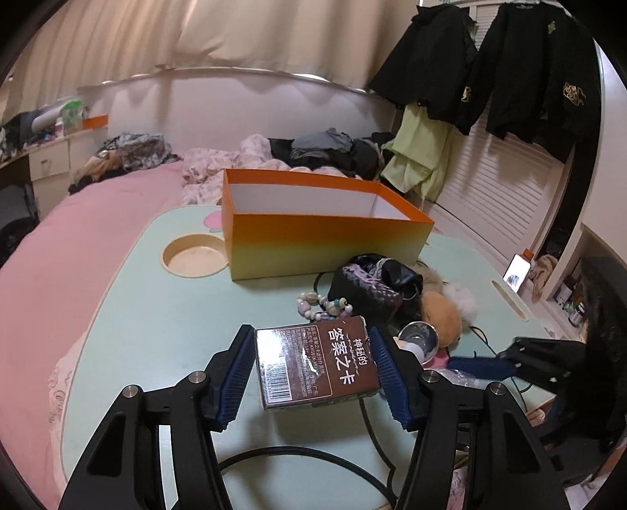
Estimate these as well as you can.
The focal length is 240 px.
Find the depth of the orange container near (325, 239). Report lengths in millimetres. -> 223 millimetres.
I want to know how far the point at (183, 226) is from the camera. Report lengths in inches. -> 10.7 inches.
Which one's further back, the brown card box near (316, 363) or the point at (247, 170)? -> The point at (247, 170).
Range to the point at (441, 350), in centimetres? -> 19.6 centimetres.
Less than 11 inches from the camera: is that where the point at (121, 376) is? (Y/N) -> Y.
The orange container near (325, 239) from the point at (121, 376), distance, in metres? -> 0.207 metres.
